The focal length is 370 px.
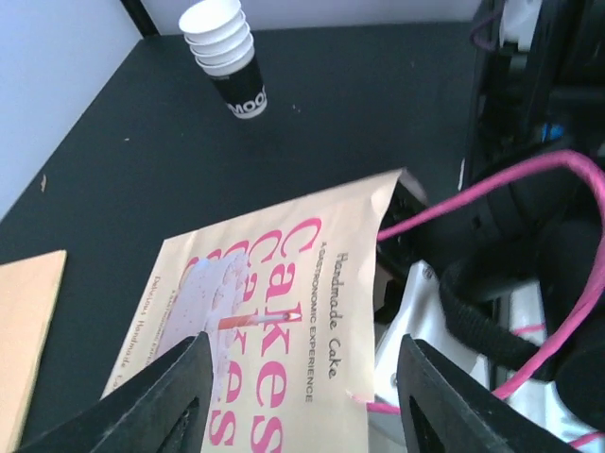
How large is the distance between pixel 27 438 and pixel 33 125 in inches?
21.12

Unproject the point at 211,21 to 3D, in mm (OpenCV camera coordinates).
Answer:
(-122, -276, 488)

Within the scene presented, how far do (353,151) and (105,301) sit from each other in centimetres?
39.3

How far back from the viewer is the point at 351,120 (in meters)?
0.56

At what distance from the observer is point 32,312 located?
49.9 cm

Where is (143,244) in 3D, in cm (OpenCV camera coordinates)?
(-22.7, 2.2, 52.3)

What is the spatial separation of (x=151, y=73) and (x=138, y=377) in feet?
2.69

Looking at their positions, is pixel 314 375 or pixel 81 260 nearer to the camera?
pixel 314 375

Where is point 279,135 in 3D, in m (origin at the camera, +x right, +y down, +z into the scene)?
(-0.037, -0.145, 0.575)

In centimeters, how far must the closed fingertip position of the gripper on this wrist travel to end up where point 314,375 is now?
10.2

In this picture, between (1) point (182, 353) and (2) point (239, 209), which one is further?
(2) point (239, 209)

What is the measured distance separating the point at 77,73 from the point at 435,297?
2.771ft

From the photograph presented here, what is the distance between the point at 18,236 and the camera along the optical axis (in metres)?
0.59

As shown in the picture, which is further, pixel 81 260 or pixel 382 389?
pixel 81 260

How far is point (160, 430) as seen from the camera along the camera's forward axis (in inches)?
2.74

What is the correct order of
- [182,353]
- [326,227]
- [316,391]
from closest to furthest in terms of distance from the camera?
[182,353] → [316,391] → [326,227]

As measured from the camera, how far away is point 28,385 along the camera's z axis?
44.3 centimetres

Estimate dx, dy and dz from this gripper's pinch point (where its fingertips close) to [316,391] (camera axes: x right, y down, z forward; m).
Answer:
(0.006, 0.048, 0.088)

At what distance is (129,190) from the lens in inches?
23.16

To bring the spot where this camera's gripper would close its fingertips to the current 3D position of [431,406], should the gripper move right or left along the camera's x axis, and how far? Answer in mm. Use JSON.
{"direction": "right", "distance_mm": 26}

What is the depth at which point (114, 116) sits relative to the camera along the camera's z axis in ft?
2.31

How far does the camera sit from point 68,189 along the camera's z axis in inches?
24.58

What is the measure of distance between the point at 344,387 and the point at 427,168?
37.4 cm

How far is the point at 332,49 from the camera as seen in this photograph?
2.165ft

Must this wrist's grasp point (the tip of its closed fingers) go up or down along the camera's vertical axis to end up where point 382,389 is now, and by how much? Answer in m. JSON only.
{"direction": "down", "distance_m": 0.035}

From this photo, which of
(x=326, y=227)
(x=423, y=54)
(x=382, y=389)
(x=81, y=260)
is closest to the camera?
(x=382, y=389)

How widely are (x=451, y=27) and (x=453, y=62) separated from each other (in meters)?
0.09
